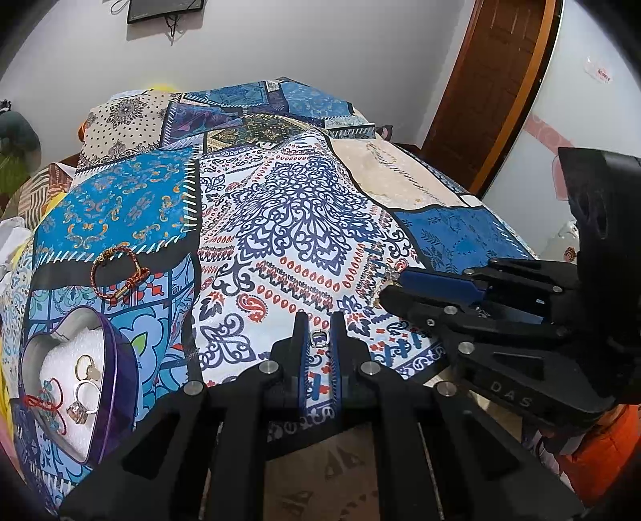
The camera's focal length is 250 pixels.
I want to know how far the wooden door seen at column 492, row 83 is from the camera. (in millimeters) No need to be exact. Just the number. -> 1080
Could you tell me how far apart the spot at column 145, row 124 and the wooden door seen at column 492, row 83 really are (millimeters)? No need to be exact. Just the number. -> 1992
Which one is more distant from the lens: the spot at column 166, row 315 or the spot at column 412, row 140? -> spot at column 412, row 140
